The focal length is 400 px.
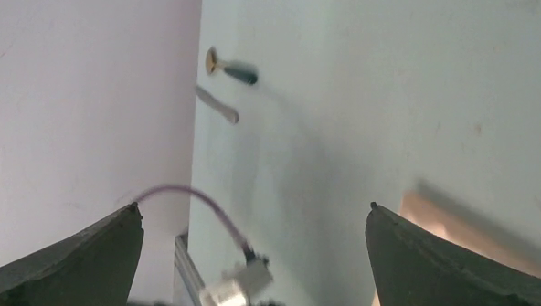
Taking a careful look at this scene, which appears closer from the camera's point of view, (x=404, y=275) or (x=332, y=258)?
(x=404, y=275)

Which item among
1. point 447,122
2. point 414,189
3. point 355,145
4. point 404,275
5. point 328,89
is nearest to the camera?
point 404,275

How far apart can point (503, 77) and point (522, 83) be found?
0.011m

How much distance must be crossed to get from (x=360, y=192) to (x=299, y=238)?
0.118 meters

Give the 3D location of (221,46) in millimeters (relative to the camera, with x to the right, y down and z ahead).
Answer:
(-72, -156, 579)

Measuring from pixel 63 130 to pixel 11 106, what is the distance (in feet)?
0.291

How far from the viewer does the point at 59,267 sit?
0.273ft

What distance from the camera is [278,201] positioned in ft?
1.515

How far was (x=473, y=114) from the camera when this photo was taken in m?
0.243

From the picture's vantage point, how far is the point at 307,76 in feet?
1.291

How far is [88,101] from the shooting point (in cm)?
69.6

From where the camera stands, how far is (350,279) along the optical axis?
354mm

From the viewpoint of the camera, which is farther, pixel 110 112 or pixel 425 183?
pixel 110 112

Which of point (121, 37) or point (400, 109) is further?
point (121, 37)

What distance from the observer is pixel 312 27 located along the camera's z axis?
381mm

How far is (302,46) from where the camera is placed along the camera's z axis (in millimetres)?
399

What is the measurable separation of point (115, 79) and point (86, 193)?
23.5 centimetres

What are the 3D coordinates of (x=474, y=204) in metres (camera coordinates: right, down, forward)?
(0.126, 0.032, 0.245)

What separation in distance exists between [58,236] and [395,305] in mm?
804

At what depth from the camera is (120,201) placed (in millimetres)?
801

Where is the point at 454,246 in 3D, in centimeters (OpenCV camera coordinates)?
(4.7, 2.4, 10.1)

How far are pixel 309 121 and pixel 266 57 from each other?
0.114 m

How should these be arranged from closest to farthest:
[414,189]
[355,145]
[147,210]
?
[414,189] < [355,145] < [147,210]
